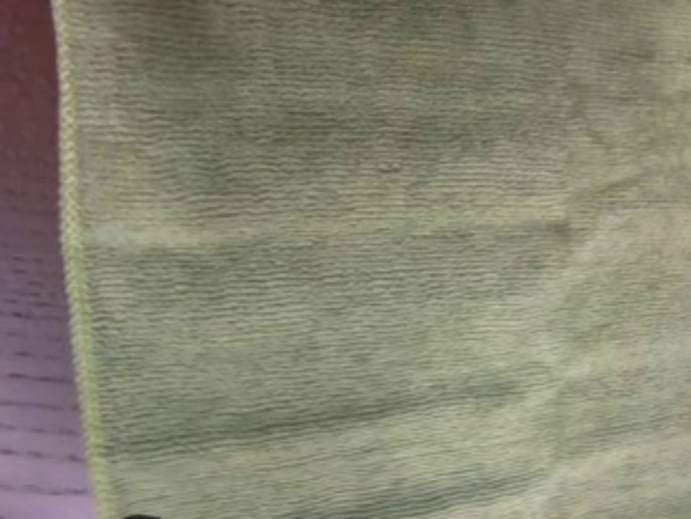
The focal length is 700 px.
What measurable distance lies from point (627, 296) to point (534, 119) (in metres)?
0.076

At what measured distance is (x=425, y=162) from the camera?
22.1 cm

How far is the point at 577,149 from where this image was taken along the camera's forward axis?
0.231m

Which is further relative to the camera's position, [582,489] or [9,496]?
[582,489]

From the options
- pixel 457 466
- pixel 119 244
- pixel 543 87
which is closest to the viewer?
pixel 119 244

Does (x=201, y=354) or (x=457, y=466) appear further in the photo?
(x=457, y=466)

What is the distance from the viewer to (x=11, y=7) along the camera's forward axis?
194 millimetres

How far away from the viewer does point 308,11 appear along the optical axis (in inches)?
8.23

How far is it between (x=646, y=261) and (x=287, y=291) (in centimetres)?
13.2

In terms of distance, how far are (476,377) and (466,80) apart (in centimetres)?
10.0

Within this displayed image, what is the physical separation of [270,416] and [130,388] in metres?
0.041

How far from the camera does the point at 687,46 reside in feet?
0.779

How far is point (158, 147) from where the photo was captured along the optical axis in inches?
8.06

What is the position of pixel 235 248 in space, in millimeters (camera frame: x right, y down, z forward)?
(-30, -3, 212)

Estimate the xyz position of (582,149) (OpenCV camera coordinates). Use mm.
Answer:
(81, -38, 231)

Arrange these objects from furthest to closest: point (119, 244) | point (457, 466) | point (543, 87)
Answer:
point (457, 466) > point (543, 87) > point (119, 244)

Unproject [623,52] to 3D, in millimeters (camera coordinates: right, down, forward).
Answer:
(95, -72, 232)

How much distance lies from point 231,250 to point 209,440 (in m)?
0.060

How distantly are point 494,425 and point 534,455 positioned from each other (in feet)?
0.081

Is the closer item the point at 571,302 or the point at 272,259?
the point at 272,259

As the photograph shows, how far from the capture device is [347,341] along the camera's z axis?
0.744 ft

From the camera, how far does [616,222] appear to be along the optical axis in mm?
238

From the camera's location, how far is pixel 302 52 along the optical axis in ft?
0.690
